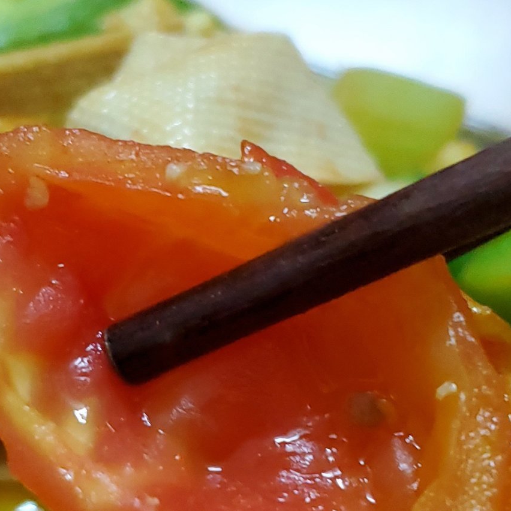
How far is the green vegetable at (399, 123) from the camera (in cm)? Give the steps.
Edges: (335, 100), (463, 100)
Real span: about 2.5 cm
Span in pixels = 463 - 335 = 128 px
Focal length: about 1230 px
Depth = focal length * real span / span in pixels = 1230 * 2.5 / 128 = 24.0 cm
